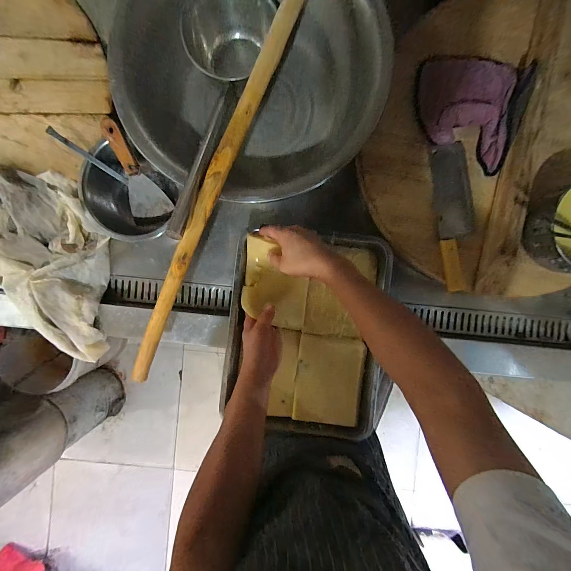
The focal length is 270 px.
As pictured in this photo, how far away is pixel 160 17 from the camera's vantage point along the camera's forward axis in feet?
1.617

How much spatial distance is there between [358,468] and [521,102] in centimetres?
68.9

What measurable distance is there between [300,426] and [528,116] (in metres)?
0.693

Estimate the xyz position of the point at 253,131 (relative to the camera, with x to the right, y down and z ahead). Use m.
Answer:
(-0.068, -0.330, 0.578)

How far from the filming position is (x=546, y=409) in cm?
87.0

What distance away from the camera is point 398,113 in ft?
1.658

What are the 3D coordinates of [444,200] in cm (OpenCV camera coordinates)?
(29.8, -15.9, 50.5)

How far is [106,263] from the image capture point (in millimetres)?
577

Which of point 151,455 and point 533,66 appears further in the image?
point 151,455

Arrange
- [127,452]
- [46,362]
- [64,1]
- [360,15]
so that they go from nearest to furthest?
1. [360,15]
2. [64,1]
3. [46,362]
4. [127,452]

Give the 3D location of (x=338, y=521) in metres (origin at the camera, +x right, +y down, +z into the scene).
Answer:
(0.060, 0.264, 0.301)

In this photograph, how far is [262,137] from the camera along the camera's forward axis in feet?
1.899

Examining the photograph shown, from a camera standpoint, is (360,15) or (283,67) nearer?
(360,15)

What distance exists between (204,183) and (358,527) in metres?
0.490

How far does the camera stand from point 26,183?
1.683 feet

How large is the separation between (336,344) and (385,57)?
19.78 inches

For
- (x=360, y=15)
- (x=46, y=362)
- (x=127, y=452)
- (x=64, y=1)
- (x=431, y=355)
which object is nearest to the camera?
(x=431, y=355)

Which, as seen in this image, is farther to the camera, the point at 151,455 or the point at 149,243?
the point at 151,455

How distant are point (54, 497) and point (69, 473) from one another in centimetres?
14.6

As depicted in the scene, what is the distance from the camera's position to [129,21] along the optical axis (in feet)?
1.522

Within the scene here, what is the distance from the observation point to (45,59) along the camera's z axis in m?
0.522

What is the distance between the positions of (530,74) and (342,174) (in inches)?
13.74

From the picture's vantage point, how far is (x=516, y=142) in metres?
0.481
